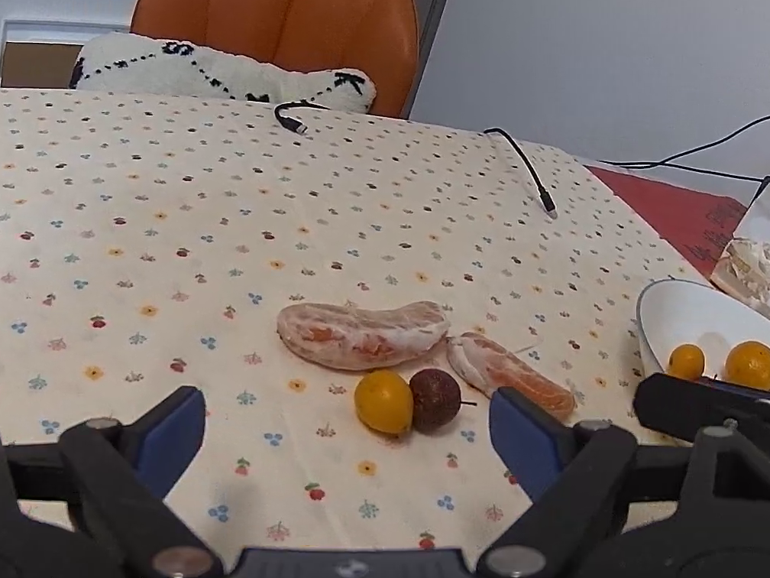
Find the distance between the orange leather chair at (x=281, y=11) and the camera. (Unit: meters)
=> Somewhere near 0.900m.
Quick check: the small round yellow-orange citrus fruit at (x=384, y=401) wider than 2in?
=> No.
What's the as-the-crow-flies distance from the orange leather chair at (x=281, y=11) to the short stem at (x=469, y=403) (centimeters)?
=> ~82.7cm
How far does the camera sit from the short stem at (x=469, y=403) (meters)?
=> The short stem at (x=469, y=403) sits about 0.256m away.
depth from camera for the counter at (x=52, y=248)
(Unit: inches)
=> About 10.7in from the camera.
